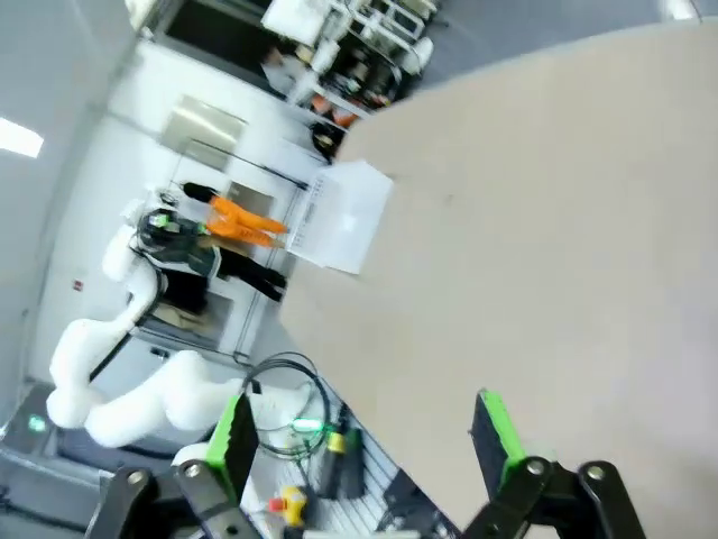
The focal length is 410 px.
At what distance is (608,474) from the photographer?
3.21 inches

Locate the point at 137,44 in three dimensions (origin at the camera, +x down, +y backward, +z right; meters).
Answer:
(-2.423, -3.190, -2.278)

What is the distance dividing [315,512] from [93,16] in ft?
10.918

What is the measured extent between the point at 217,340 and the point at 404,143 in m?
3.792

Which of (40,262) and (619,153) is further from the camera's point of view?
(40,262)

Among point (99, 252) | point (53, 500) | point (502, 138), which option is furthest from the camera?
point (99, 252)

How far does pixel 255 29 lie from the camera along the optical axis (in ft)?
11.895

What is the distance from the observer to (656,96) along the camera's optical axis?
30.4 centimetres

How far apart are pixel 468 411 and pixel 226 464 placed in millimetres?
362

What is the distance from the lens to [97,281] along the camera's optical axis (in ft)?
11.621

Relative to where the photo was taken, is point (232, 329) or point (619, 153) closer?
point (619, 153)

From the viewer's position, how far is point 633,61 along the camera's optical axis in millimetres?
336

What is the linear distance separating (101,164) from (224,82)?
149.9 centimetres

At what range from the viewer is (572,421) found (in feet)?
1.002

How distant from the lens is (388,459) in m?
0.724

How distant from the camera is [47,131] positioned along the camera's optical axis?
2298 millimetres

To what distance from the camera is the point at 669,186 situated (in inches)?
11.07

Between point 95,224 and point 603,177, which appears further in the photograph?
point 95,224

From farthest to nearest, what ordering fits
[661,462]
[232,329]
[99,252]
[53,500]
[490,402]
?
1. [232,329]
2. [99,252]
3. [53,500]
4. [661,462]
5. [490,402]

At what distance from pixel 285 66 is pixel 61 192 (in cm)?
244.6

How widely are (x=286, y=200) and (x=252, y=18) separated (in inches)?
81.25

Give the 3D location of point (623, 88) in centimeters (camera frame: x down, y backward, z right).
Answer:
(-21.4, -34.6, 28.8)

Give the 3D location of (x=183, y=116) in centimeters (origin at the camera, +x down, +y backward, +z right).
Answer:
(-166.7, -357.9, -178.3)
